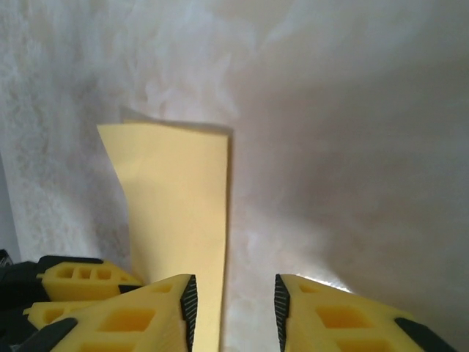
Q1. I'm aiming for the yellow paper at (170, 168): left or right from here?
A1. Left

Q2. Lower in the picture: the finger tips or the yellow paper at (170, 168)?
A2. The finger tips

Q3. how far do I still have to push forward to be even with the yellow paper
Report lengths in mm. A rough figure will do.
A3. 74 millimetres

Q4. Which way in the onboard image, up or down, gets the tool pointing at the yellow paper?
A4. Up

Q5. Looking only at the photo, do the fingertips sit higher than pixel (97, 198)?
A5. No

